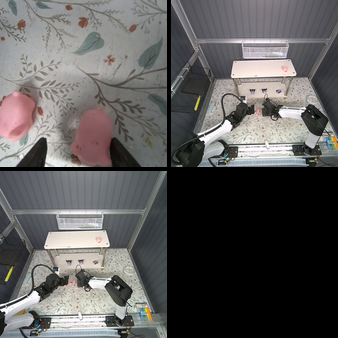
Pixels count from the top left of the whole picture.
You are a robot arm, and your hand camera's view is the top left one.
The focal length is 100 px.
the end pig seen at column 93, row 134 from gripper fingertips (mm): 22
